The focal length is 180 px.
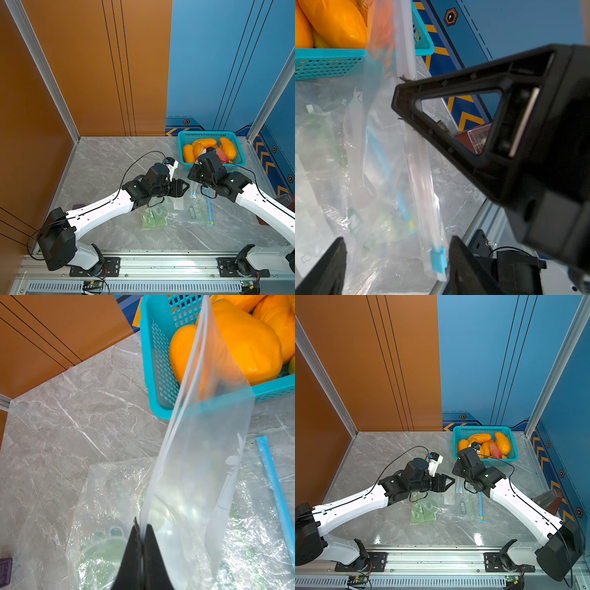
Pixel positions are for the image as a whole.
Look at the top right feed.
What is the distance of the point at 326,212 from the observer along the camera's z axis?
237 millimetres

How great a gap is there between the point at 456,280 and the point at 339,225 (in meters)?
0.232

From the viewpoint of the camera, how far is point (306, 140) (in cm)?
24.2

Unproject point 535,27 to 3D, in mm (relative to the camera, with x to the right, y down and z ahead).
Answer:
(218, -275, 504)

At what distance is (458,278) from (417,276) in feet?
0.984

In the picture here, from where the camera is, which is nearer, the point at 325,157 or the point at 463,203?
the point at 325,157

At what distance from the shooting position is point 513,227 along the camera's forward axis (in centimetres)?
7.7

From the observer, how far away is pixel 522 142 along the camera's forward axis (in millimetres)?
86

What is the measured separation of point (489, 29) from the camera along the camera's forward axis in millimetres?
543

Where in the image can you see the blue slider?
(438, 260)

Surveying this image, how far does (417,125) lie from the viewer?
10.8 cm

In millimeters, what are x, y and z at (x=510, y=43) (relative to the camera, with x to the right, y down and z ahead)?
(172, -261, 536)

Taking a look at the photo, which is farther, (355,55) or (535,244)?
(355,55)

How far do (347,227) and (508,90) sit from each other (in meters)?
0.280

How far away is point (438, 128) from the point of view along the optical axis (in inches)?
4.18

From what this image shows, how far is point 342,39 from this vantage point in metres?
0.242

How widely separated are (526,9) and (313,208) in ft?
2.018

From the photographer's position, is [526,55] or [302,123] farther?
[302,123]
